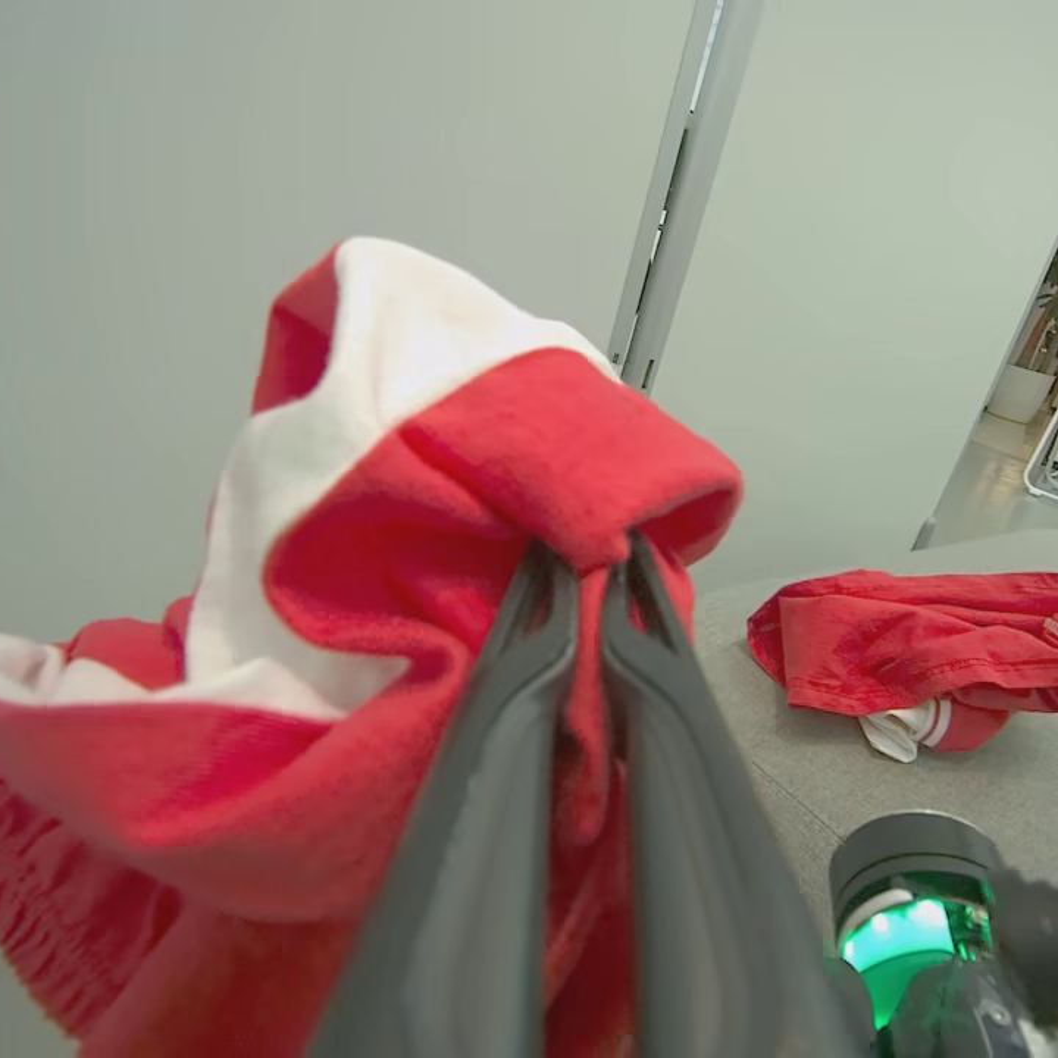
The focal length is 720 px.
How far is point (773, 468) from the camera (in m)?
1.062
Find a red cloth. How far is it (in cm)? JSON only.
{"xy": [1011, 644], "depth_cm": 44.1}
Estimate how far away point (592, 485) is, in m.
0.092
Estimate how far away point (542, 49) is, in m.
0.580
